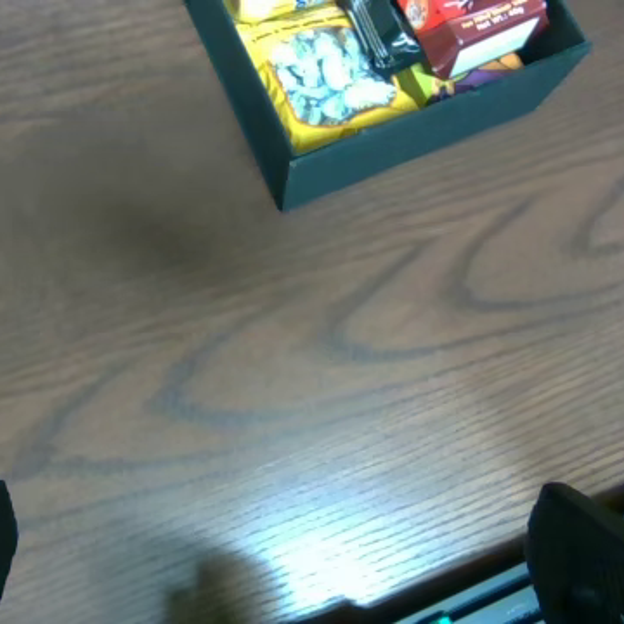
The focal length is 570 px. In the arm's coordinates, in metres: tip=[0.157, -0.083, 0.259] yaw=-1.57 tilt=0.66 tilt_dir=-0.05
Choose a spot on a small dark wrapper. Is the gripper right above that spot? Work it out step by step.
Small dark wrapper: pixel (387, 40)
Going straight down, the gripper lands at: (248, 450)
Offset right in the picture: about 0.085 m
Offset up in the picture: about 0.257 m
Picture right, in the arm's axes = (cos(yaw), sin(yaw)) = (cos(-1.57), sin(-1.57)) = (0.001, -1.000)
Picture up, in the arm's axes = (-sin(yaw), cos(yaw)) = (1.000, 0.001)
Move = offset right * picture right + offset up * picture up = 0.085 * (0.001, -1.000) + 0.257 * (1.000, 0.001) = (0.257, -0.085) m
New position = tip + move = (0.157, -0.083) + (0.257, -0.085) = (0.414, -0.168) m
Length of the move = sqrt(0.257^2 + (-0.085)^2) = 0.271 m
Lined up (within 0.02 m)? 0.271 >= 0.02, so no
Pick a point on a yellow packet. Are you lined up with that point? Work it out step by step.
Yellow packet: pixel (333, 97)
Going straight down, the gripper lands at: (248, 450)
Offset right in the picture: about 0.052 m
Offset up in the picture: about 0.225 m
Picture right, in the arm's axes = (cos(yaw), sin(yaw)) = (cos(-1.57), sin(-1.57)) = (0.001, -1.000)
Picture up, in the arm's axes = (-sin(yaw), cos(yaw)) = (1.000, 0.001)
Move = offset right * picture right + offset up * picture up = 0.052 * (0.001, -1.000) + 0.225 * (1.000, 0.001) = (0.225, -0.052) m
New position = tip + move = (0.157, -0.083) + (0.225, -0.052) = (0.382, -0.135) m
Length of the move = sqrt(0.225^2 + (-0.052)^2) = 0.231 m
Lined up (within 0.02 m)? 0.231 >= 0.02, so no
